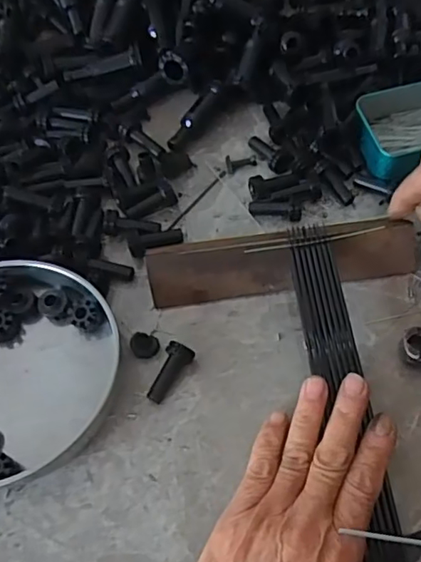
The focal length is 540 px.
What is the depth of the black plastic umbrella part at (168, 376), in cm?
33.8
